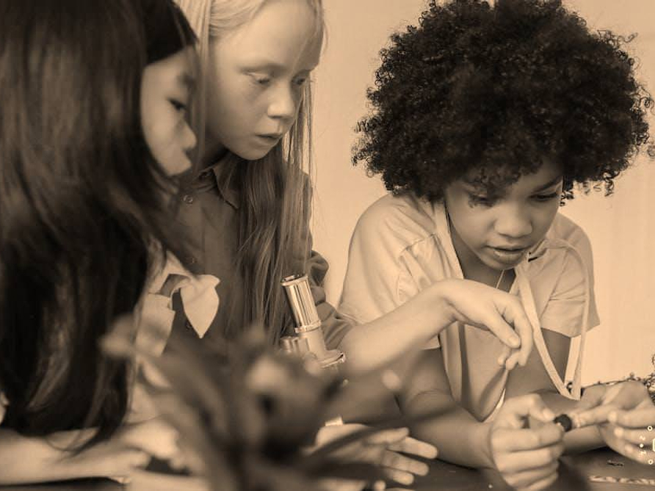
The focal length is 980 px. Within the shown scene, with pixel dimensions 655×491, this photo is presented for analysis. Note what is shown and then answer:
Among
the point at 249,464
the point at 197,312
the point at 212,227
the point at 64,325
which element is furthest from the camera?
the point at 212,227

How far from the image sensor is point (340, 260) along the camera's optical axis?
4039 millimetres

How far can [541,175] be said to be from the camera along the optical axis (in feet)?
4.00

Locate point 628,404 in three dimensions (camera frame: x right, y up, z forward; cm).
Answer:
(29, -15, 95)

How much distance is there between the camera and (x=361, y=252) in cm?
139

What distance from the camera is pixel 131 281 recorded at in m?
0.98

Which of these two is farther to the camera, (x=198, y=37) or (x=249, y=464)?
(x=198, y=37)

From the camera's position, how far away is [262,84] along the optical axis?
3.84 ft

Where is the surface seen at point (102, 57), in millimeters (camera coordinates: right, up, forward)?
(-215, 180, 945)

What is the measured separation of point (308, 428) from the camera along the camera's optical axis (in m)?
0.50

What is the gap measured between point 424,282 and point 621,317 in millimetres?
3049

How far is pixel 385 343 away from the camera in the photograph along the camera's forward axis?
1177mm

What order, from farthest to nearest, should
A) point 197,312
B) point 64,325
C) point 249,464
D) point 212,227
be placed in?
point 212,227, point 197,312, point 64,325, point 249,464

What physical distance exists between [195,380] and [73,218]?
452 mm

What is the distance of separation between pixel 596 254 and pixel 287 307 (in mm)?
3255

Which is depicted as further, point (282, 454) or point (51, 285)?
point (51, 285)

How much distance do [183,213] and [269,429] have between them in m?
0.83

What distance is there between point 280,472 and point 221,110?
75 centimetres

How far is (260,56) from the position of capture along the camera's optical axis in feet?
3.78

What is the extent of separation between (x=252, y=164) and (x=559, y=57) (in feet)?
1.40

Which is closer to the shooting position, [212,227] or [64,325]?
[64,325]

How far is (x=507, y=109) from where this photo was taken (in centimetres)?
123

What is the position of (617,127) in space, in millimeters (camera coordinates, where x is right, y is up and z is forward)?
(384, 156, 1290)
